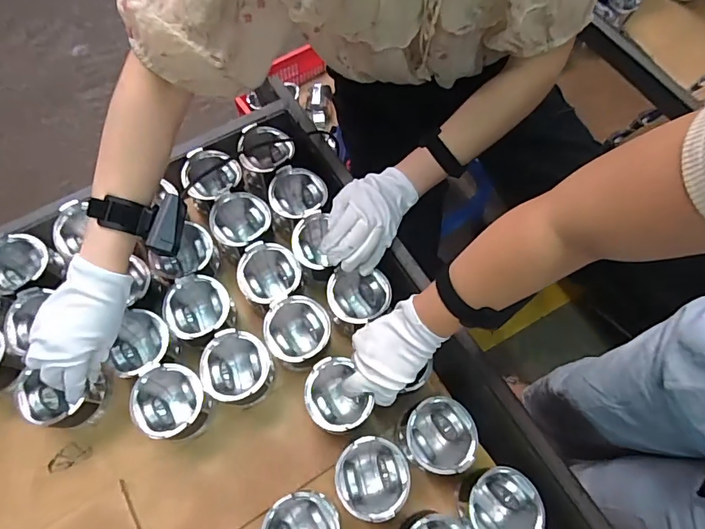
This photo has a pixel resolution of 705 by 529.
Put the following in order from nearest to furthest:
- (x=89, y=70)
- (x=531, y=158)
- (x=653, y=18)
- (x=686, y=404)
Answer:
(x=686, y=404)
(x=531, y=158)
(x=653, y=18)
(x=89, y=70)

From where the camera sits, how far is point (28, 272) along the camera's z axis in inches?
24.95

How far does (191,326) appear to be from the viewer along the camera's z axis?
1.936 feet

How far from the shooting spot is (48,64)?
1678 mm

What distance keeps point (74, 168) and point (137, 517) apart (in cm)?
146.2

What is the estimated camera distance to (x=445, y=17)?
528 mm

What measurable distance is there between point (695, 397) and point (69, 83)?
6.655 feet

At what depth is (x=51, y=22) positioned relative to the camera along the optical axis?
68.35 inches

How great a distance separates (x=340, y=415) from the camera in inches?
22.71

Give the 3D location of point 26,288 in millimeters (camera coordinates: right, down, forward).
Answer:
(-402, 30, 557)

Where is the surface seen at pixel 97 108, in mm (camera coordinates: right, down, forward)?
(-896, -549, 1589)

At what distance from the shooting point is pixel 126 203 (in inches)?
19.40

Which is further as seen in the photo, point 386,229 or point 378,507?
point 386,229

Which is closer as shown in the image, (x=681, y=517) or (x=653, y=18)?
(x=681, y=517)

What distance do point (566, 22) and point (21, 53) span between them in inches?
75.74

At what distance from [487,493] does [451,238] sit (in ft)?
2.83

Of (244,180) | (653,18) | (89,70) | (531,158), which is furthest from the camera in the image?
(89,70)

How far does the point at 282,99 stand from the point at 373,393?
48.0 cm

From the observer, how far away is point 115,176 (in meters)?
0.49

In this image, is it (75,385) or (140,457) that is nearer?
(75,385)

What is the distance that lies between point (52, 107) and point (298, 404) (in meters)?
1.61

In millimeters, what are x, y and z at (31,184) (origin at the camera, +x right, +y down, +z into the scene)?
(-1103, -276, 1558)

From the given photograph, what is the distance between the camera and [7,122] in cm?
153.6
